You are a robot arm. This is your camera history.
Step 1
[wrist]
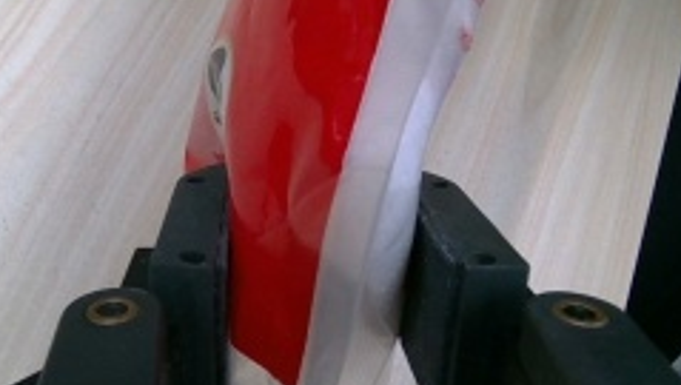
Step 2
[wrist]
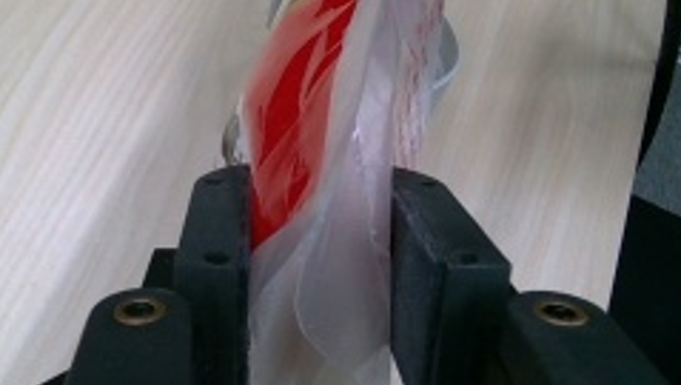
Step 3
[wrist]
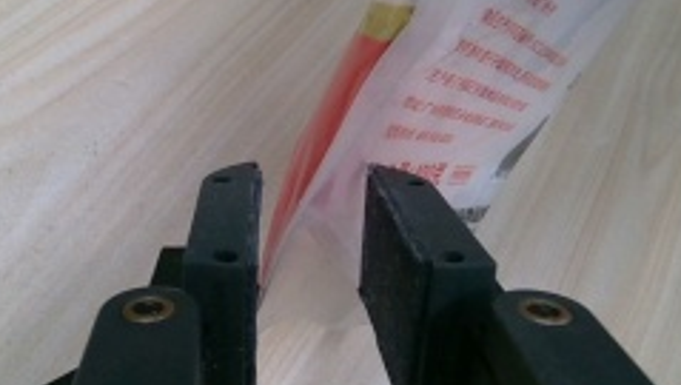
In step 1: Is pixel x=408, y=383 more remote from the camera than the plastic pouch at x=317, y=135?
yes
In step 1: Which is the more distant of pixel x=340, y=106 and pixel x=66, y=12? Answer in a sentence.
Pixel x=66, y=12, it's more distant.
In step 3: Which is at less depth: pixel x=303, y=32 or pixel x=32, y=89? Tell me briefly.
Closer: pixel x=32, y=89
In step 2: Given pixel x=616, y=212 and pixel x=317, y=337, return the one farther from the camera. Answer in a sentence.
That would be pixel x=616, y=212.
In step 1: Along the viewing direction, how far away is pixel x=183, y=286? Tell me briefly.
80 mm, roughly.
